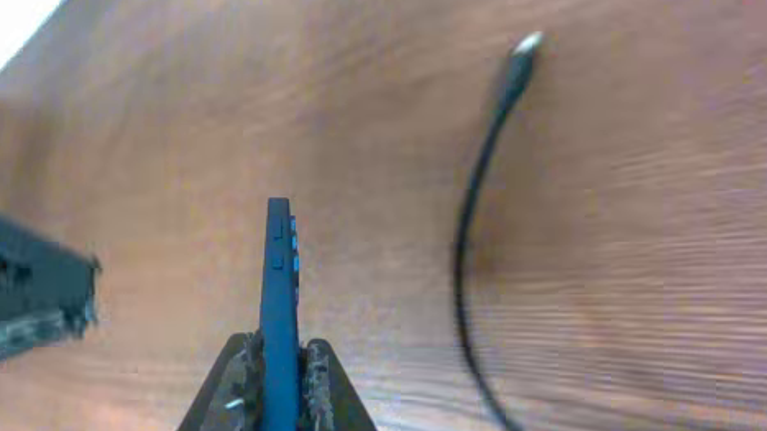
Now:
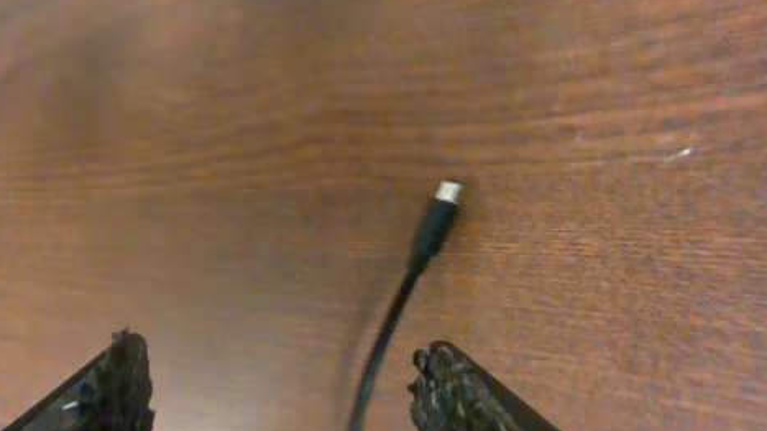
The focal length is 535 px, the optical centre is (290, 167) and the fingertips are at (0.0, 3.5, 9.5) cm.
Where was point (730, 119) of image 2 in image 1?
out of view
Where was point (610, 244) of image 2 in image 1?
[680, 47]
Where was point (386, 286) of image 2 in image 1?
[475, 144]
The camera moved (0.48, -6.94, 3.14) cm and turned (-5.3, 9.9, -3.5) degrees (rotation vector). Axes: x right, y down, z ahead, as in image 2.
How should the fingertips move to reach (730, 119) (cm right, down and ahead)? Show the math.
Same point in image 1: out of view, so can't triangulate
Estimated depth ≈ 13.8 cm
Right of the camera ≈ 11.5 cm
Down from the camera ≈ -1.3 cm
From the fingertips = (right, down, depth) - fingertips = (11.5, -1.3, 13.8) - (0.0, 3.5, 9.5) = (11.5, -4.8, 4.3) cm
Between the fingers? no
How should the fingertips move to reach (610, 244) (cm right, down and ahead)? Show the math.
Same point in image 1: (680, 47)
Lens distortion: small
With the camera's turn undone = (680, 47) rotated by (5.3, -9.9, 3.5) degrees = (567, 29)
Disparity in y = 29 - 244 = -215 px
Pixels from centre = 29 - 167 = -138 px
Depth = (focal length · move down - pixels from centre · move ahead) / disparity = (535 · (-6.94) - (-138) · 3.14) / (-215) = (-3712.9 - (-433.32)) / (-215) = -3279.58 / (-215) = 15.3 cm
Right of the camera = (x - centre x) · depth / focal length = (610 - 290) · 15.3 / 535 = 9.2 cm
Down from the camera = (y - centre y) · depth / focal length = (244 - 167) · 15.3 / 535 = 2.2 cm
From the fingertips = (right, down, depth) - fingertips = (9.2, 2.2, 15.3) - (0.0, 3.5, 9.5) = (9.2, -1.3, 5.8) cm
Between the fingers? no
